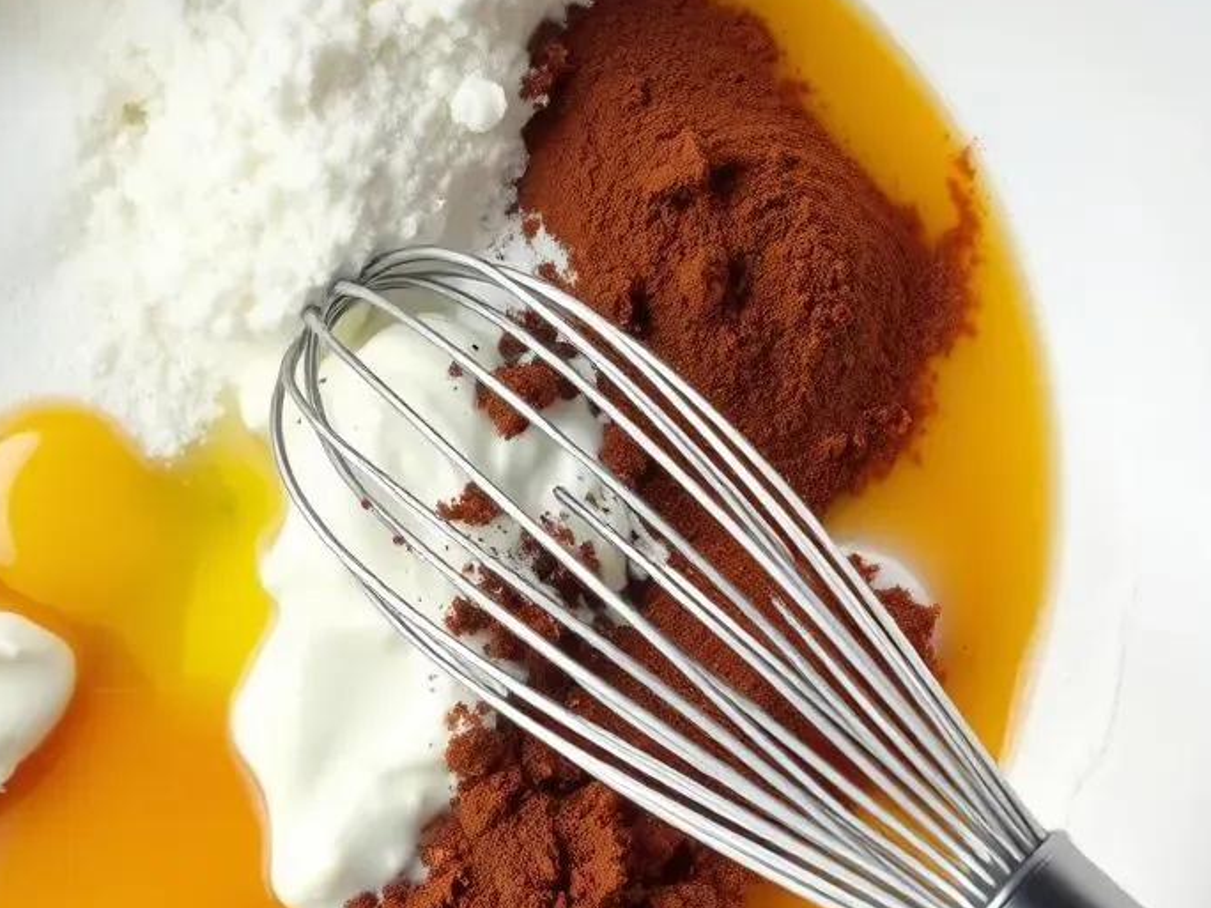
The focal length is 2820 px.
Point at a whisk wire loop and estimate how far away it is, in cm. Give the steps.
Position in the image: (615, 666)
Opposite edges: (316, 308), (985, 900)
Span in the image = sqrt((985 - 316)^2 + (900 - 308)^2) = 893 px
True span ≈ 9.6 cm
Depth = focal length * true span / span in the image = 2820 * 9.6 / 893 = 30.3 cm
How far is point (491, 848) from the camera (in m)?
0.314
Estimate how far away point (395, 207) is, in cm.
31.1
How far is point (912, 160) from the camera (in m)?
0.334
